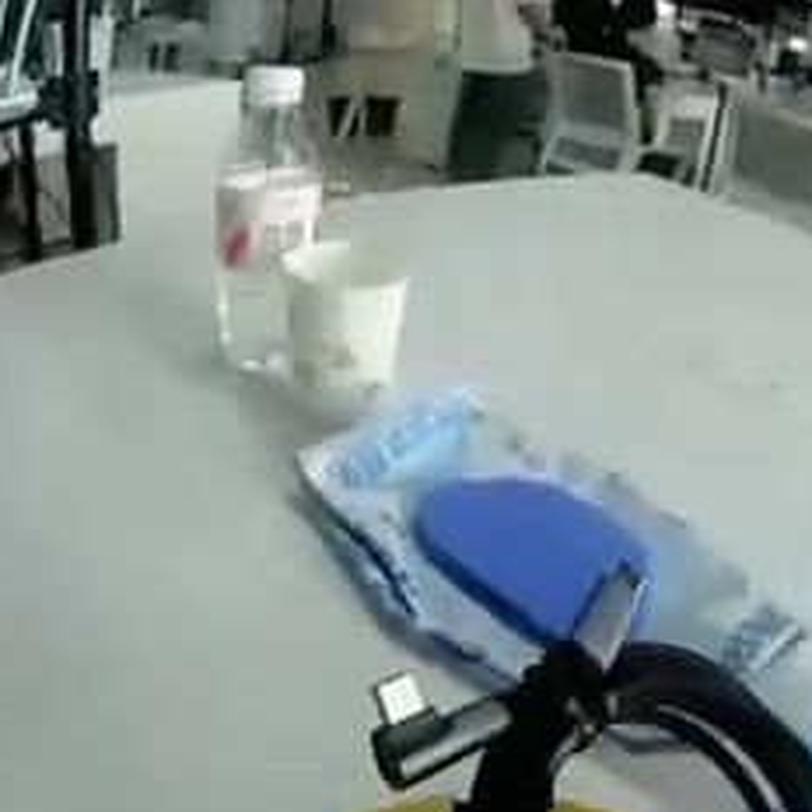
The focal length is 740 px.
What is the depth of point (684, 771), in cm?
23.4
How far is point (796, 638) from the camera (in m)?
0.270
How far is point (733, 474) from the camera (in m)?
0.397
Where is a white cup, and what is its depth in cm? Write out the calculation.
Position in the image: (344, 376)
Opposite edges: (288, 325), (400, 325)
Span in pixels = 400 − 288 = 112 px
Actual span ≈ 5.6 cm
Depth = focal length × actual span / span in pixels = 740 × 5.6 / 112 = 37.0 cm
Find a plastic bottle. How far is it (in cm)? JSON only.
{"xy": [267, 187], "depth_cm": 35.6}
